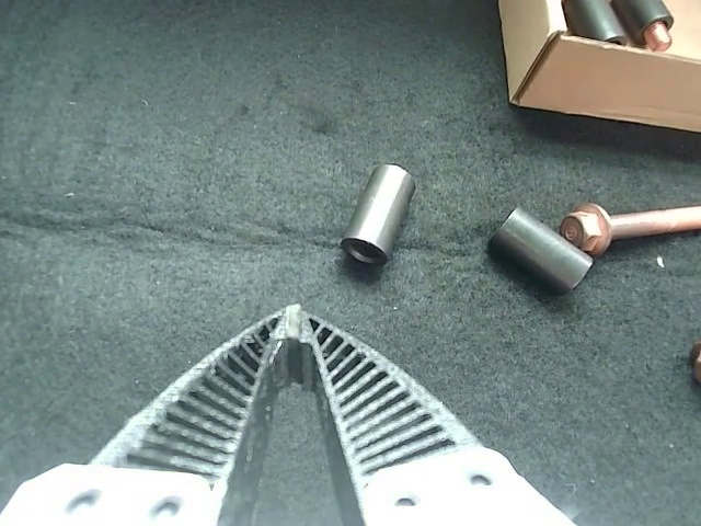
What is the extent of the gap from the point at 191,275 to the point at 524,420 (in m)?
0.122

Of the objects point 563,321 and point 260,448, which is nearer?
point 260,448

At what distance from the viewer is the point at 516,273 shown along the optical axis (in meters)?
0.191

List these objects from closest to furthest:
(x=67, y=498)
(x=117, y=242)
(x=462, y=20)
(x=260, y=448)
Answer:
(x=67, y=498) → (x=260, y=448) → (x=117, y=242) → (x=462, y=20)

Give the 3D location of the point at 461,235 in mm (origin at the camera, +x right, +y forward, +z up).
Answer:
(47, 193, 8)

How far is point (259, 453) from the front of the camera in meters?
0.101

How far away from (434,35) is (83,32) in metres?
0.155

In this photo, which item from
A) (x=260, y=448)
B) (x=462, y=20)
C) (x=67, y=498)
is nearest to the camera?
(x=67, y=498)

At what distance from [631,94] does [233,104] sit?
17.0 centimetres

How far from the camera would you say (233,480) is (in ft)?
0.268

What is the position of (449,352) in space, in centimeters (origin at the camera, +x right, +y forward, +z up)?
(3.8, 17.3, -3.3)

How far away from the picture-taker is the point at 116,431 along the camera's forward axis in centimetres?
14.6

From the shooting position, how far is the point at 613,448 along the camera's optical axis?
0.168 m

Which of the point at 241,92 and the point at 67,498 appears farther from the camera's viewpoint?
the point at 241,92

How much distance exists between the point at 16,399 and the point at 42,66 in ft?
0.423

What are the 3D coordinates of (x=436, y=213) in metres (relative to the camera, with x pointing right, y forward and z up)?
(0.038, 0.196, 0.017)

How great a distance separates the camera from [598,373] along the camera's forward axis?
0.588 feet

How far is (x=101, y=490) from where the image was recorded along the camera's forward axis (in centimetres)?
7.1

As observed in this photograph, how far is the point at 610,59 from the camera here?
197mm

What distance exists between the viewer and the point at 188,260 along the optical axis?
172mm

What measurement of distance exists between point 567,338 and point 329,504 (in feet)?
0.338

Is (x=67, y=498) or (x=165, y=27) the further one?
(x=165, y=27)

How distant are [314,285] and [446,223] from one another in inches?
2.32
